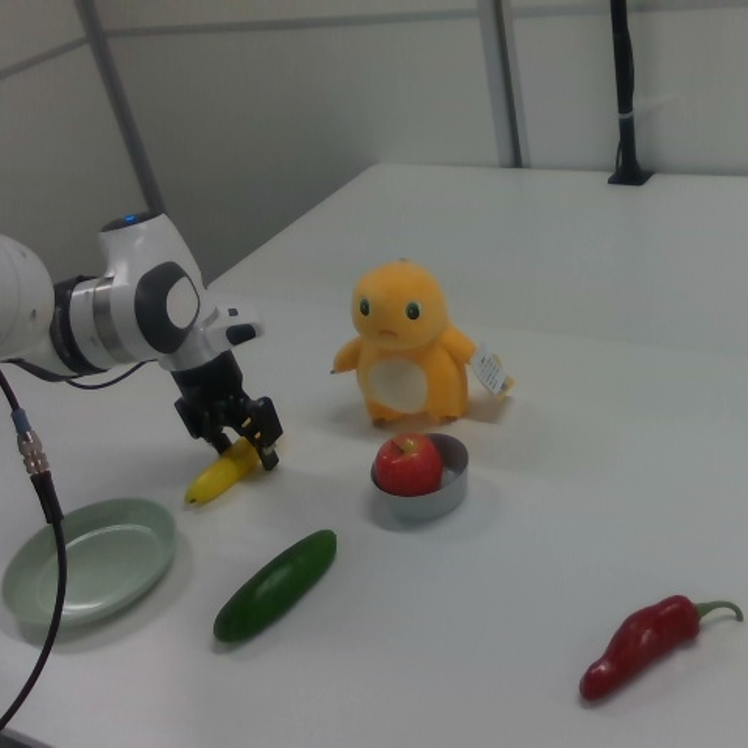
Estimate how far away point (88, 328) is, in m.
0.971
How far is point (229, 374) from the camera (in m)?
1.141
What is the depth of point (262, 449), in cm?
119.2
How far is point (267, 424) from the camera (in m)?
1.159
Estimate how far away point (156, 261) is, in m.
1.018
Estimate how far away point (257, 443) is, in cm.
117.9
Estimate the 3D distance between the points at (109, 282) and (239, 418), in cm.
25.2
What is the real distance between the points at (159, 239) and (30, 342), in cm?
27.9
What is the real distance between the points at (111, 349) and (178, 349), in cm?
11.2
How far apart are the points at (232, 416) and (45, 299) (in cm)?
40.6
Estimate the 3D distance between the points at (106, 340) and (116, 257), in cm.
9.3
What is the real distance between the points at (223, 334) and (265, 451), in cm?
16.9
